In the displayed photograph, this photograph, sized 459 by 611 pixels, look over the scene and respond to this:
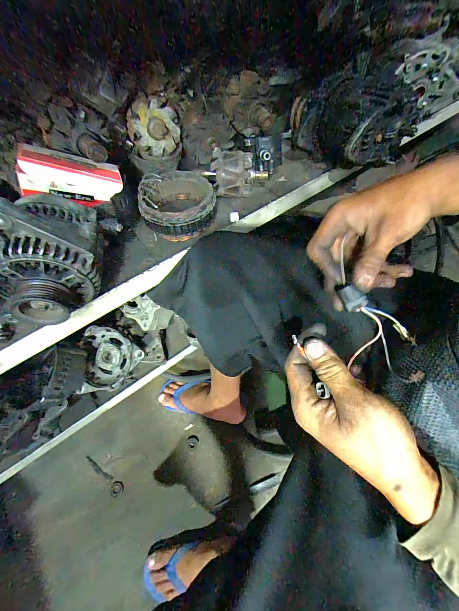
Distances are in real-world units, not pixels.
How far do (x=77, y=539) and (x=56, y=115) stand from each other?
87.5cm

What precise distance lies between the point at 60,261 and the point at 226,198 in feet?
1.000

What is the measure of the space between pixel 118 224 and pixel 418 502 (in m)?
0.451

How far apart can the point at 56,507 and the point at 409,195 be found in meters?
0.938

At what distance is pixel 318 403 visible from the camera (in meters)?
0.218

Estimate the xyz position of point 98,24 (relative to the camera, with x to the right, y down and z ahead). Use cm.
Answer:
(-17.7, -38.1, 35.1)

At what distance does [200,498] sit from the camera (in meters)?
0.627

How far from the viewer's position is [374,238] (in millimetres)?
251

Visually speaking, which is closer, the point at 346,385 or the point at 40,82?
the point at 346,385

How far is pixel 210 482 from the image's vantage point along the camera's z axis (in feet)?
2.105

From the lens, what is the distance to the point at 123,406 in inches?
29.76

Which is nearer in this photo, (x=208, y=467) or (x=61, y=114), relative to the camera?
(x=61, y=114)

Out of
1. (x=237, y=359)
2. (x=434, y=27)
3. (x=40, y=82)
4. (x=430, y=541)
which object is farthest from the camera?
(x=434, y=27)

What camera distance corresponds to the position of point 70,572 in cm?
56.7

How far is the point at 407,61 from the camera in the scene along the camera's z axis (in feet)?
1.701

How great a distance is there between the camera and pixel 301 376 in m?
0.233

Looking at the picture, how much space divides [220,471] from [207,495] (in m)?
0.059

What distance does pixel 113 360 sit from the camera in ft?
1.907

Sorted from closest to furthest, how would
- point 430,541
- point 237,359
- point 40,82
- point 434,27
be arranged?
1. point 430,541
2. point 40,82
3. point 237,359
4. point 434,27

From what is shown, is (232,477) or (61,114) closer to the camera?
(61,114)

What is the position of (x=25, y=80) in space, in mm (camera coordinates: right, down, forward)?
(-280, -309, 356)

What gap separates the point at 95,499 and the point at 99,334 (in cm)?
44.1

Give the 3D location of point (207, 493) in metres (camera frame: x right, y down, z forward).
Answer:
(-0.055, 0.456, 0.629)
